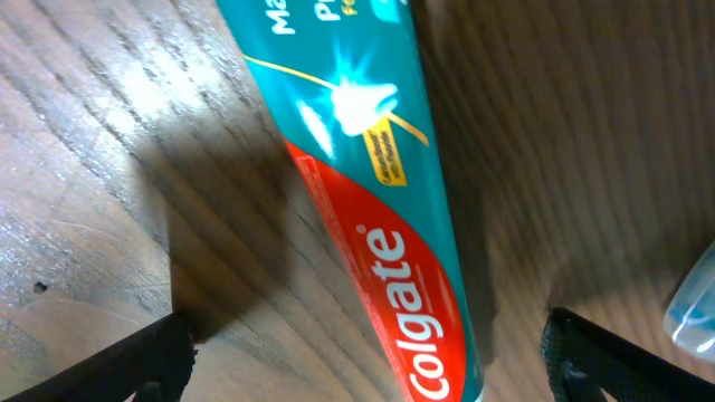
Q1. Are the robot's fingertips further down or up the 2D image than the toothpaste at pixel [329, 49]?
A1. down

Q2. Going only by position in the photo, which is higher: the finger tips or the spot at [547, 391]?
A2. the finger tips

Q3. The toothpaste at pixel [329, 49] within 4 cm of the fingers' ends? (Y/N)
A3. N

